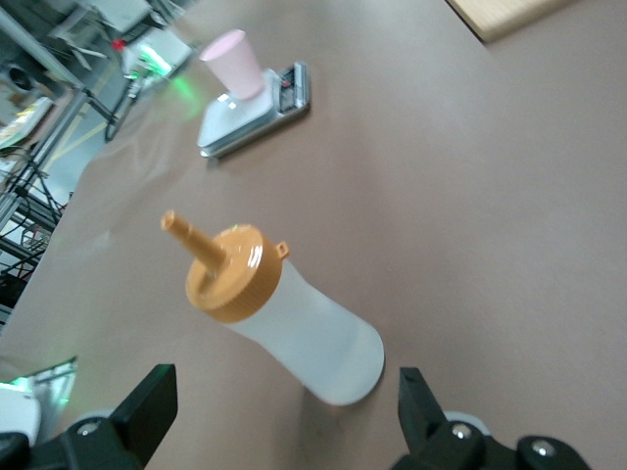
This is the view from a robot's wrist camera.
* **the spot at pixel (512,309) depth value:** 267 mm
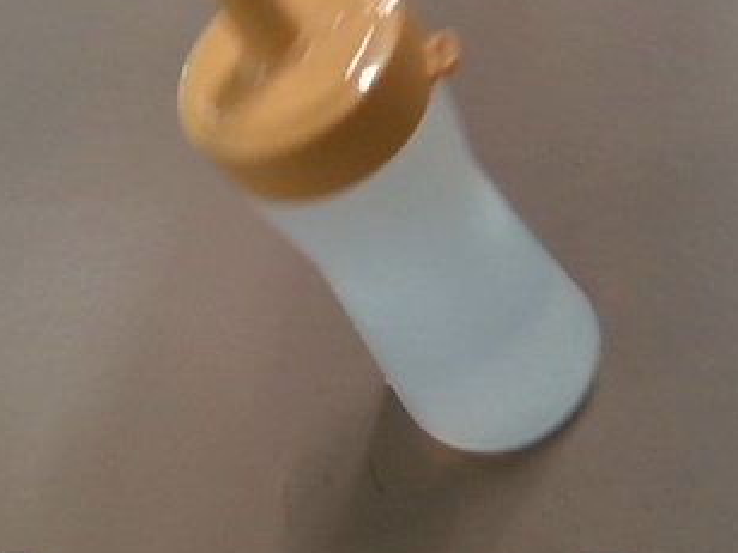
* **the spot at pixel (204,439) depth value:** 345 mm
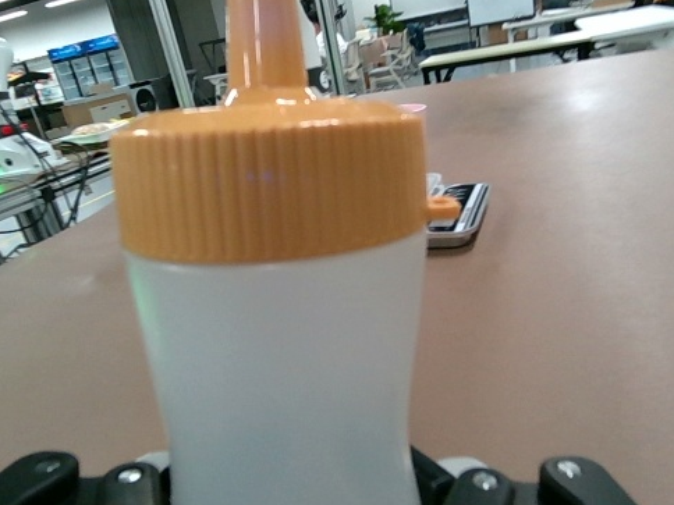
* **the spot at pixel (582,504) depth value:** 92 mm
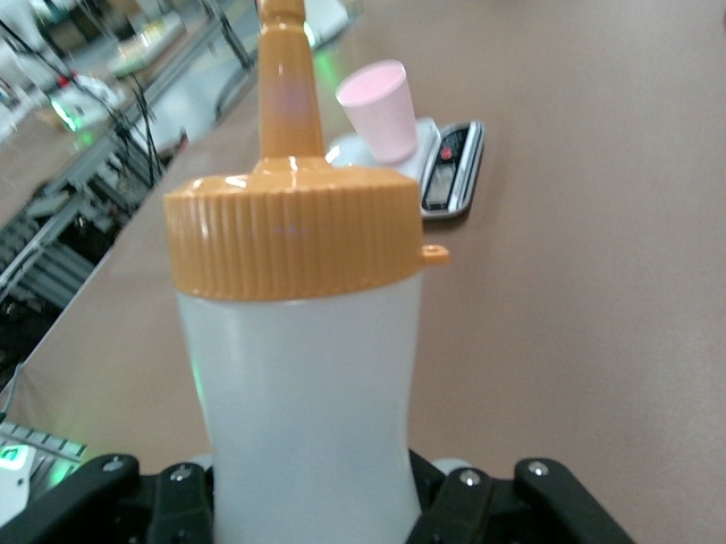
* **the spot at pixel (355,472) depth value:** 89 mm
